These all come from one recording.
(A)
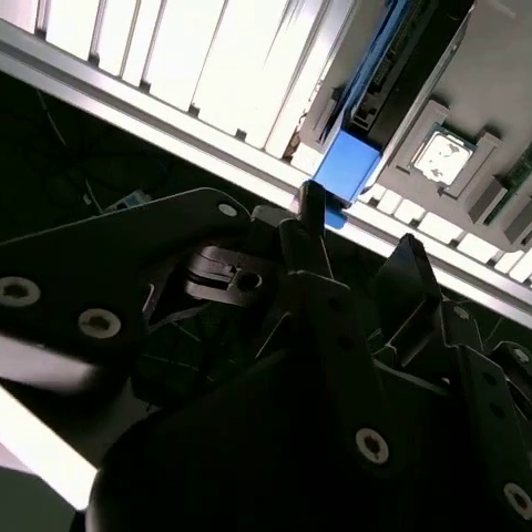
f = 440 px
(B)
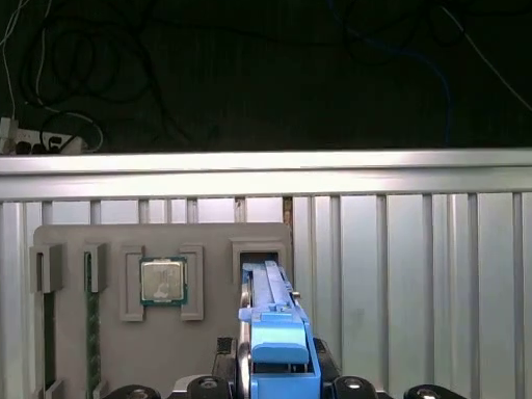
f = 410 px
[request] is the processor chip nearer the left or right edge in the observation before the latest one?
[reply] right
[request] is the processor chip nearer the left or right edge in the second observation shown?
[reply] left
